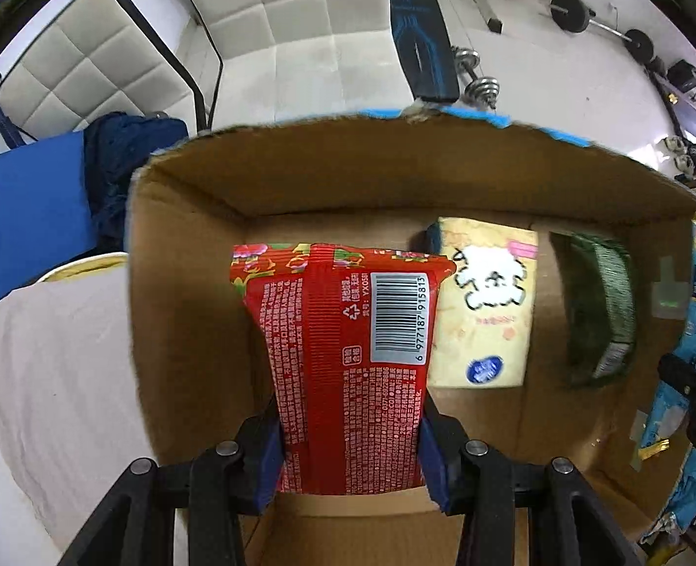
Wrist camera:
the spot at (140, 340) camera depth = 92 mm
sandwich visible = no
distance camera to the red packet = 86 mm
sensor-to-cardboard box at (190, 292) distance = 128 mm
